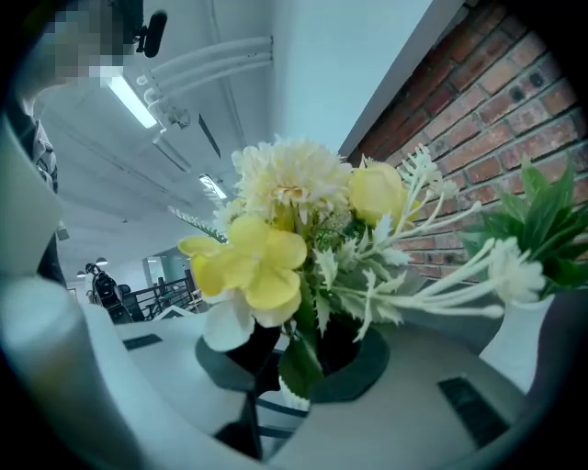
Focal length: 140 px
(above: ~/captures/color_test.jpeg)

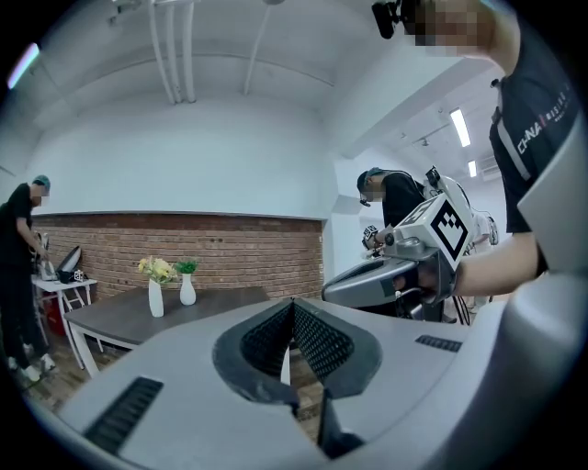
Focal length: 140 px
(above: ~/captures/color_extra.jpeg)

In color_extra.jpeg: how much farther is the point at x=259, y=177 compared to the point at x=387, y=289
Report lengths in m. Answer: 1.13 m
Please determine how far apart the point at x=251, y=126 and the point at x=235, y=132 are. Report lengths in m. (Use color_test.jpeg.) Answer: 0.33 m
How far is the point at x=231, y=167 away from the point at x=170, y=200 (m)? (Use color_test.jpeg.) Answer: 2.52 m
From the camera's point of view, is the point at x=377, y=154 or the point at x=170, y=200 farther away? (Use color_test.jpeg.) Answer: the point at x=170, y=200
